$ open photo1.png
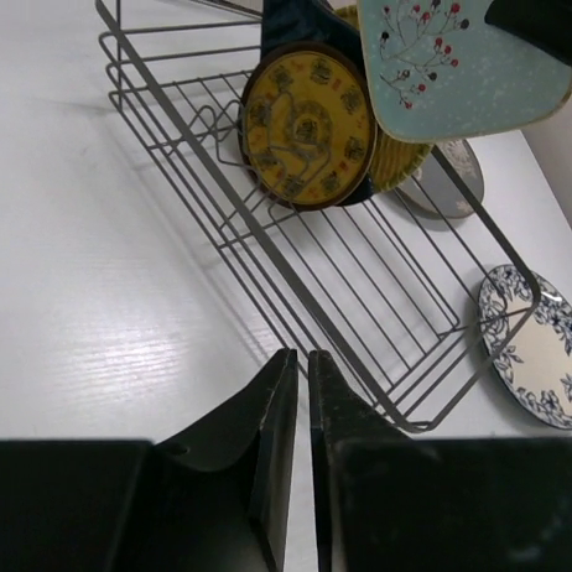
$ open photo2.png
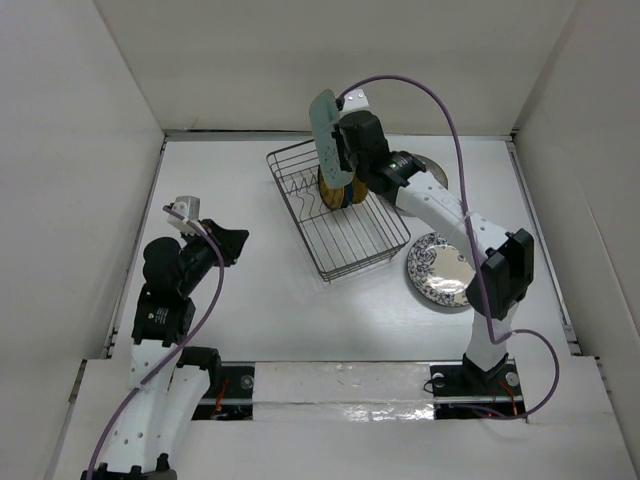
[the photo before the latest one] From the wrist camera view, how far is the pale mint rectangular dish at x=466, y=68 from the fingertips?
0.262m
